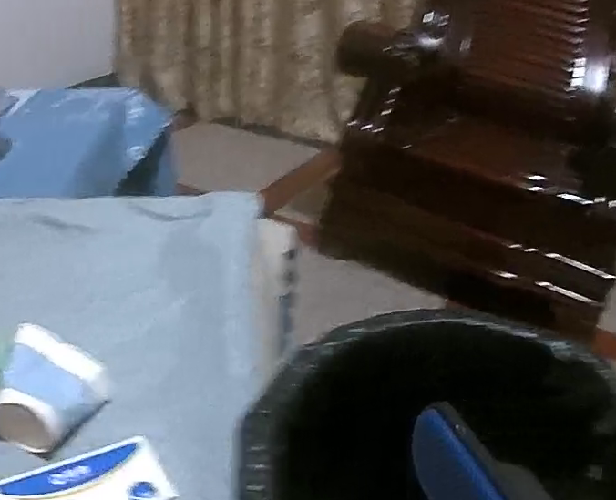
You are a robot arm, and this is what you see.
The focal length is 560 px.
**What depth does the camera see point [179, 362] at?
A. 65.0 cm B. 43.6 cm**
B

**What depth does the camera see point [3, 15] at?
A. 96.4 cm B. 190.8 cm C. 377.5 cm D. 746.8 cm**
B

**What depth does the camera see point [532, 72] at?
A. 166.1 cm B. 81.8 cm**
A

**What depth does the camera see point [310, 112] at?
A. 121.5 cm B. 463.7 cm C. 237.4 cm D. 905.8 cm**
C

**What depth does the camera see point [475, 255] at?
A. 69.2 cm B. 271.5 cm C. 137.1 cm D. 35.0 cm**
C

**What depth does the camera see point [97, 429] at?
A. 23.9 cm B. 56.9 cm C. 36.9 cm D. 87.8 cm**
C

